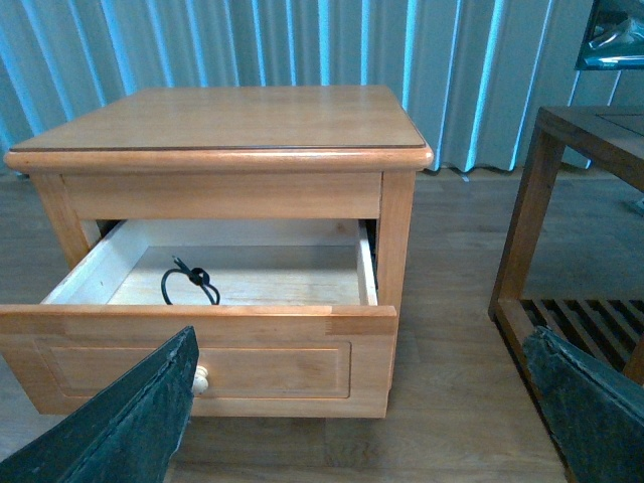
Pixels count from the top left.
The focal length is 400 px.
Q: Which is closest to the camera between the spot at pixel (385, 171) and the darker slatted table @ (575, 141)?
A: spot at pixel (385, 171)
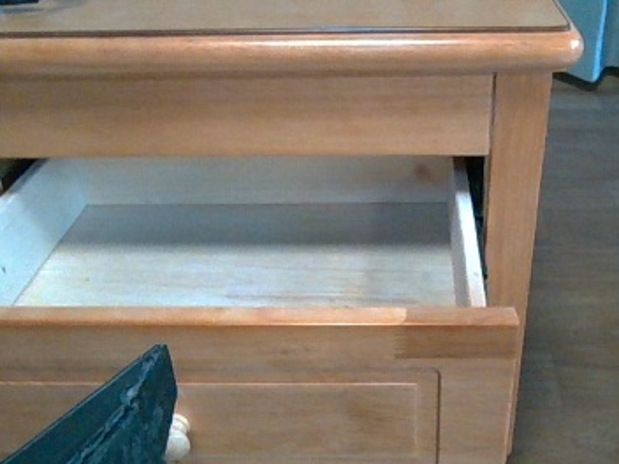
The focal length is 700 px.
Q: Which is closest to the camera between the spot at pixel (127, 46) and the spot at pixel (271, 253)?
A: spot at pixel (127, 46)
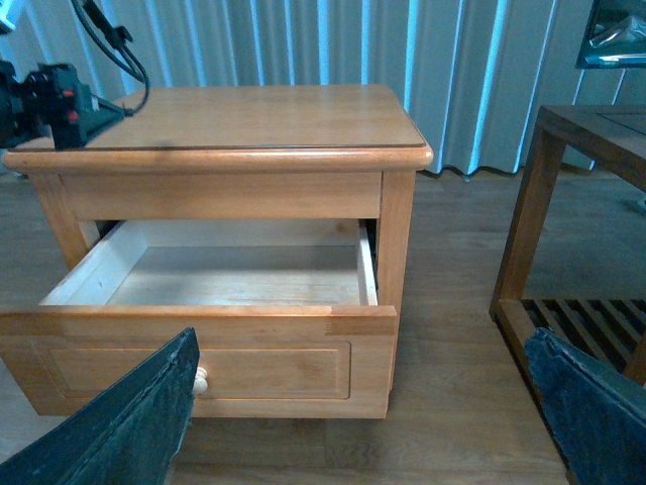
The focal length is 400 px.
Q: Which is closest to the camera between the dark wooden side table @ (537, 192) and the spot at pixel (98, 217)?
A: spot at pixel (98, 217)
